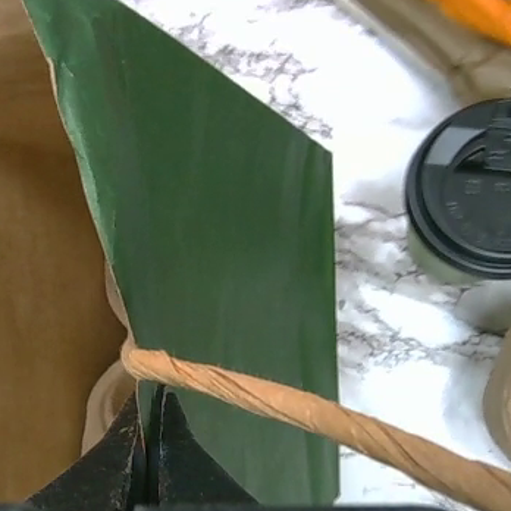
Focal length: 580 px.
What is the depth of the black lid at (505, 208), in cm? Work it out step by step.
Physical span: about 8.5 cm
Endpoints: (505, 99), (505, 278)
Apparent span = 278 - 99 = 179 px
Distance = focal length * physical span / apparent span = 580 * 8.5 / 179 = 27.5 cm
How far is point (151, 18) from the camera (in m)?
0.455
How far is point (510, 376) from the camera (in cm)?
29.8
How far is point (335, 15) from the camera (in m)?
0.420
